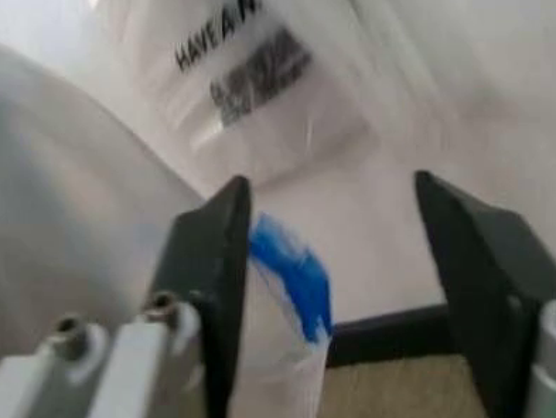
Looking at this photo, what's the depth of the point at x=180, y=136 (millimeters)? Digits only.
482
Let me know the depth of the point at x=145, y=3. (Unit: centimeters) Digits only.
39.2
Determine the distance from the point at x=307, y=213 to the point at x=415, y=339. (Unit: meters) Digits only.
0.159
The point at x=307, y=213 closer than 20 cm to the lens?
Nope.
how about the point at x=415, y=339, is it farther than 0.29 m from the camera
Yep.
